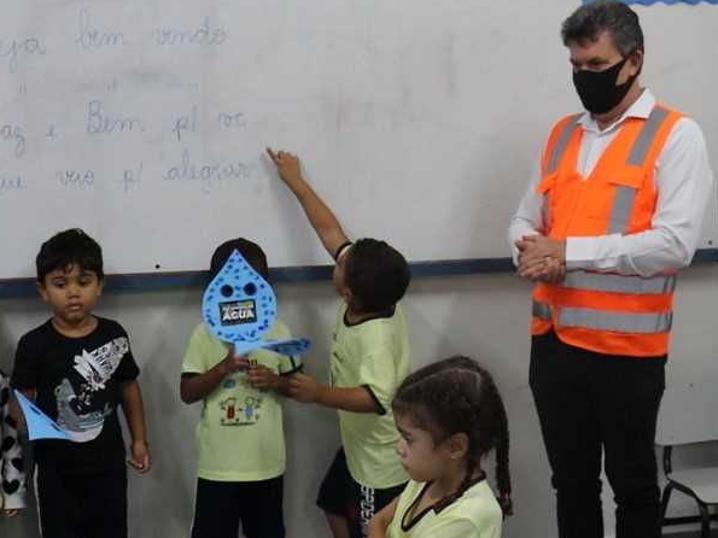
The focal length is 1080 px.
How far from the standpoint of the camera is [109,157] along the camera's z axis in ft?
9.73

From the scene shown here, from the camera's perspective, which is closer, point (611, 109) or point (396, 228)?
point (611, 109)

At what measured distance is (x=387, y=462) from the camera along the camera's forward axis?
290 centimetres

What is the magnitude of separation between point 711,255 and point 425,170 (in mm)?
974

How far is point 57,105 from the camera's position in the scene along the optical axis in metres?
2.92

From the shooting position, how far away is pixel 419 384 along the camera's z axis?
6.63 ft

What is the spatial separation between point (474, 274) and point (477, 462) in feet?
4.36

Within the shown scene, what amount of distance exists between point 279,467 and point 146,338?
1.73 feet

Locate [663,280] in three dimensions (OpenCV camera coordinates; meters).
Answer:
(0.76, 0.03, 2.69)

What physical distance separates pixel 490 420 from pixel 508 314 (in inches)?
52.8

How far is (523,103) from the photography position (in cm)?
322

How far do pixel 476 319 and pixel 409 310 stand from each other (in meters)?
0.22

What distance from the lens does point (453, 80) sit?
10.4ft

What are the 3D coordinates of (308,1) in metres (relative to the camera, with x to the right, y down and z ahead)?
(-0.14, -0.76, 3.04)

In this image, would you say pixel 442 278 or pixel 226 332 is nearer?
pixel 226 332

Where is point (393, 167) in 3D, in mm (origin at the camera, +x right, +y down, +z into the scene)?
(102, -299, 3156)

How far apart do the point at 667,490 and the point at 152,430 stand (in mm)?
1567

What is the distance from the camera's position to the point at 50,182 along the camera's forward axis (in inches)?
116

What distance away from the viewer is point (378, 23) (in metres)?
3.09

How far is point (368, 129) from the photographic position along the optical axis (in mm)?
3124
